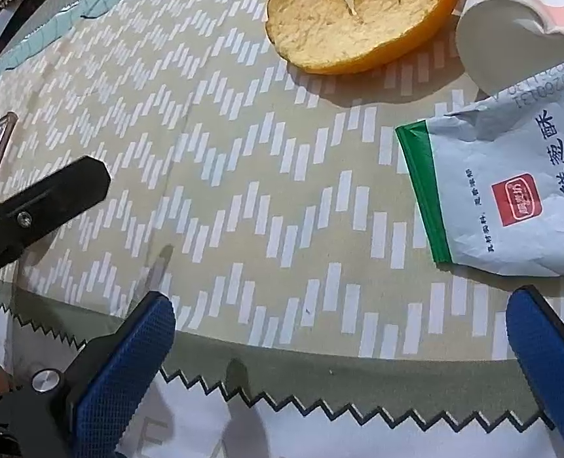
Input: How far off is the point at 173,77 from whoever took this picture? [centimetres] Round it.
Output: ~23 centimetres
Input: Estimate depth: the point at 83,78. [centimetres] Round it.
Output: ~29 centimetres
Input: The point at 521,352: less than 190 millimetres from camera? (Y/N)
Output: Y
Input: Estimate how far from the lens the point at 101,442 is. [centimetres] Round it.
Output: ~7 centimetres
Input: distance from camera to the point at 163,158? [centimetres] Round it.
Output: ~20 centimetres
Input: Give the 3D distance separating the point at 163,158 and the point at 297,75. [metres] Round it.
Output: ~0.08 metres
